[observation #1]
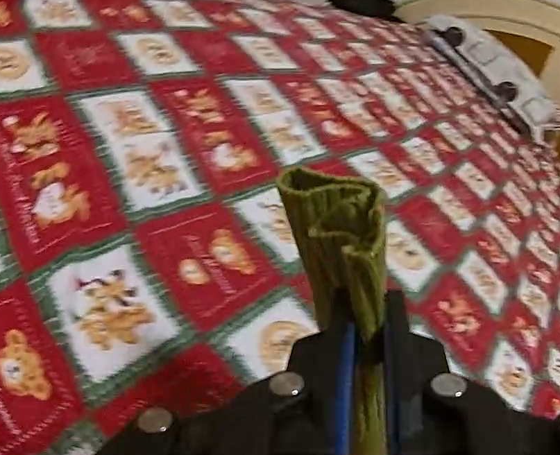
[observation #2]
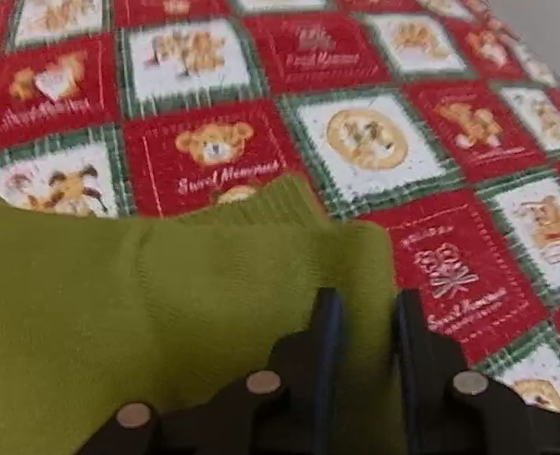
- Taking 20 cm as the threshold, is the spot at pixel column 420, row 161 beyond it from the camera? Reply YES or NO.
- YES
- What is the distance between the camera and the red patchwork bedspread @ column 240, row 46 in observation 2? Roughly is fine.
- Roughly 28 cm from the viewpoint.
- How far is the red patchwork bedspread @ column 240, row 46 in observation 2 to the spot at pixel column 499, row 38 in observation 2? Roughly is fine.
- That's roughly 29 cm.
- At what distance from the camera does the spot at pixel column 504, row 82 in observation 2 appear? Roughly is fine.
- Depth: 32 cm.
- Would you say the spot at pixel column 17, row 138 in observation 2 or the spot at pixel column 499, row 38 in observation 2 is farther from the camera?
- The spot at pixel column 499, row 38 in observation 2 sits farther back.
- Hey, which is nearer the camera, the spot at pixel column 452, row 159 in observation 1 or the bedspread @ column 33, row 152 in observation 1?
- The bedspread @ column 33, row 152 in observation 1 is closest.
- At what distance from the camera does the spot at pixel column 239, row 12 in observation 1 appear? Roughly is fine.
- It's 61 cm away.
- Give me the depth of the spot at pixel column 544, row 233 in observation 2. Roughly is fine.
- Roughly 23 cm from the viewpoint.
